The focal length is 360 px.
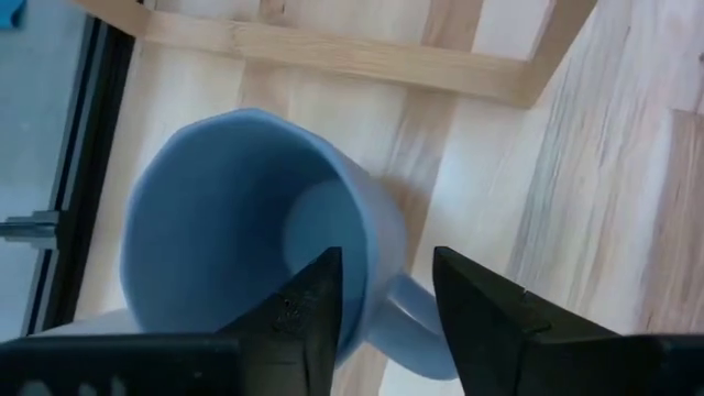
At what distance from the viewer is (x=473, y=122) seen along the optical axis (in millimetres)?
199

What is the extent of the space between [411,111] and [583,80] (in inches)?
3.58

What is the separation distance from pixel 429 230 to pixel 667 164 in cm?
11.8

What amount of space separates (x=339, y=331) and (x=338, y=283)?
0.61 inches

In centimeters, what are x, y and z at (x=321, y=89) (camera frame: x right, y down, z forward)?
(-2.2, -7.2, 22.9)

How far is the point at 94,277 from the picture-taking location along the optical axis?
261mm

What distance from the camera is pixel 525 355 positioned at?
0.194 ft

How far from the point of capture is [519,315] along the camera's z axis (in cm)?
6.4

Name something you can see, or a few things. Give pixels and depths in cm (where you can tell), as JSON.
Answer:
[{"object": "wooden counter", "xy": [615, 198], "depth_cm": 17.4}, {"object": "pale blue mug", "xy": [235, 237]}]

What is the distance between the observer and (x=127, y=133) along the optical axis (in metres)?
0.268

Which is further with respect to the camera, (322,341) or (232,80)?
(232,80)

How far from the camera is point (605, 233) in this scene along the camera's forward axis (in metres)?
0.174

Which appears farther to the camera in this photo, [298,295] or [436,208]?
[436,208]

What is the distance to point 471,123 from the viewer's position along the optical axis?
199 mm

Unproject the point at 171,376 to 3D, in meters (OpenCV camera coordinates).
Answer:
(-0.019, 0.018, 0.036)

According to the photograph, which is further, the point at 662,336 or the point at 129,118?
the point at 129,118

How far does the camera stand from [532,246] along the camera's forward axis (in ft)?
0.603

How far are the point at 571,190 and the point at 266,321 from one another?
17.6cm
